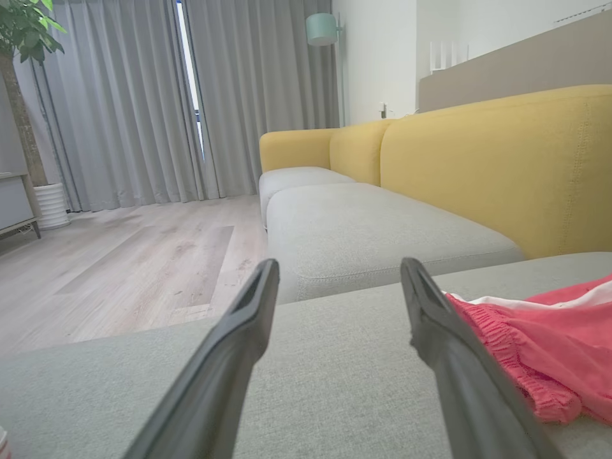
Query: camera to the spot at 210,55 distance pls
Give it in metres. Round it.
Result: 3.3 m.
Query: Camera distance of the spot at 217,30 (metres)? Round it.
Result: 3.2 m.
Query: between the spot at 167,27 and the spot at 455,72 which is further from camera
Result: The spot at 167,27.
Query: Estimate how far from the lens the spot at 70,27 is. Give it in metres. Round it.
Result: 3.1 m.
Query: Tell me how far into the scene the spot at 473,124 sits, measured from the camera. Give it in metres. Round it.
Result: 0.9 m.
